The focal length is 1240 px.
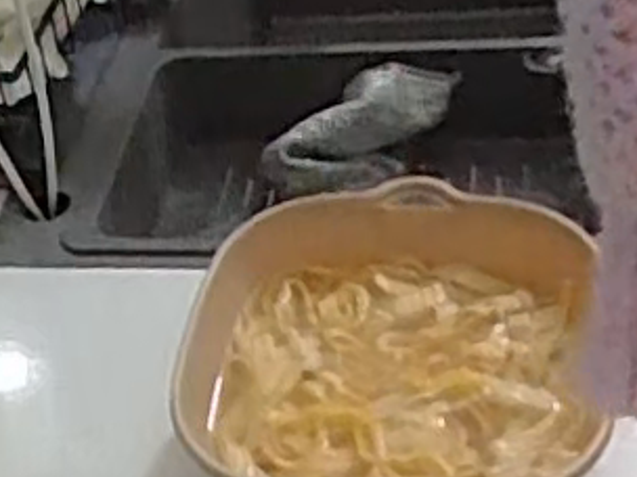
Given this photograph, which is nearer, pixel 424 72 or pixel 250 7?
pixel 424 72

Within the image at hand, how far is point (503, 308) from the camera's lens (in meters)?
0.673

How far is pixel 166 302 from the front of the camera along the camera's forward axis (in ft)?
2.623

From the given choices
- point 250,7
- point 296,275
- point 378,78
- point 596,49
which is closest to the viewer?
point 596,49

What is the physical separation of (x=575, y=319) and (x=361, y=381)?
0.118m

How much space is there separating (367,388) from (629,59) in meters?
0.362

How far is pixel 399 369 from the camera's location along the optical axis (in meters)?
0.646

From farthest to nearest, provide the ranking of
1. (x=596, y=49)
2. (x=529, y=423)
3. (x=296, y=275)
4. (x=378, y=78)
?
1. (x=378, y=78)
2. (x=296, y=275)
3. (x=529, y=423)
4. (x=596, y=49)

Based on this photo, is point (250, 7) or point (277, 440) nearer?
point (277, 440)

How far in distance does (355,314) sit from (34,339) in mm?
239

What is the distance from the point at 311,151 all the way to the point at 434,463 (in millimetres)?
391

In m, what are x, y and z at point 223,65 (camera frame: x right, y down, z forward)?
(-0.076, -0.138, 0.984)

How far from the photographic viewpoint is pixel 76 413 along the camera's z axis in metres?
0.794

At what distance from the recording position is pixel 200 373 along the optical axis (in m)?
0.696

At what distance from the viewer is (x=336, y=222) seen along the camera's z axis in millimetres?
696

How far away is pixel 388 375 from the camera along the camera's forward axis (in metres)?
0.642

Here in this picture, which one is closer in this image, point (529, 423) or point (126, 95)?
point (529, 423)

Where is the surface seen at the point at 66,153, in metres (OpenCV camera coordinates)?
(-0.205, -0.069, 0.997)

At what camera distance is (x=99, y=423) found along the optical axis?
797mm

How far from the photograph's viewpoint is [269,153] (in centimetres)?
93.4

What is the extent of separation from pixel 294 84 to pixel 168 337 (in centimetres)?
29.2

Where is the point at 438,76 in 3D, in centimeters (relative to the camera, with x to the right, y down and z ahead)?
(9.2, -12.5, 95.4)
